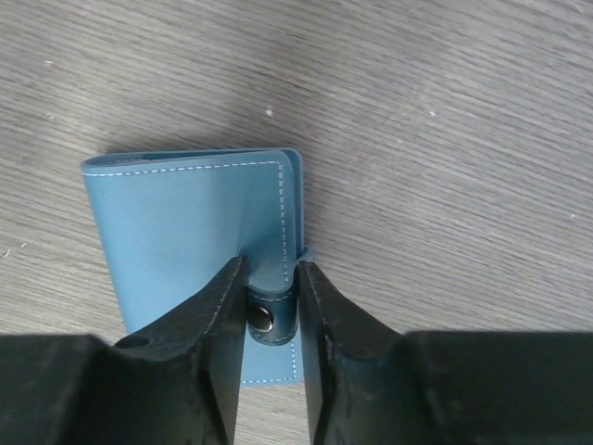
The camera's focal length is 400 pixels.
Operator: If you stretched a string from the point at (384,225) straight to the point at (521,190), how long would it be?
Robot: Roughly 52mm in a straight line.
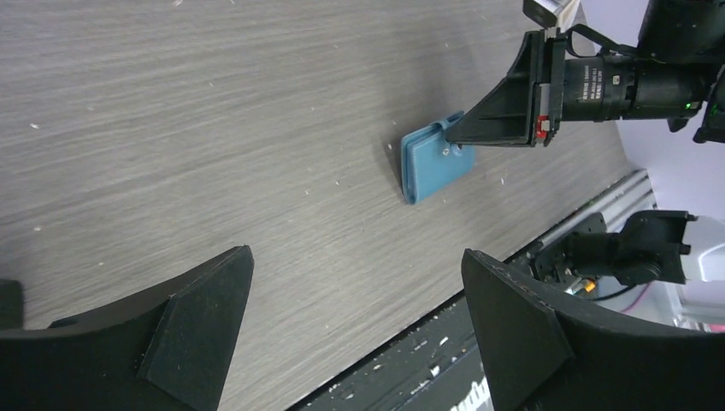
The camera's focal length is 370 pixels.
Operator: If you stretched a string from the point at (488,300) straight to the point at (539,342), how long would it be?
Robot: Roughly 34mm in a straight line.
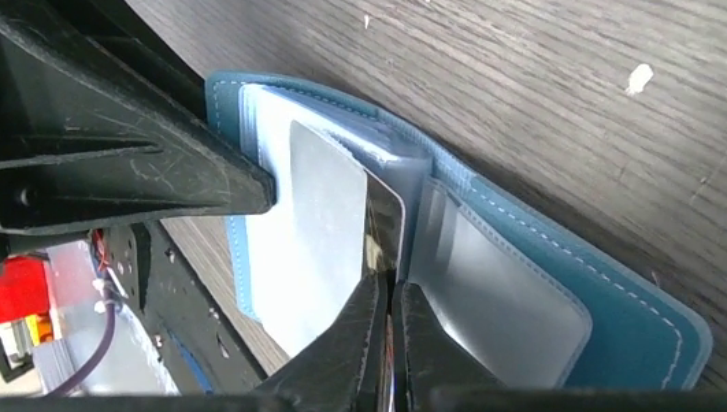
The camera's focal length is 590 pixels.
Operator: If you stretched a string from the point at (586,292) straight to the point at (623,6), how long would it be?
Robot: Roughly 54mm in a straight line.
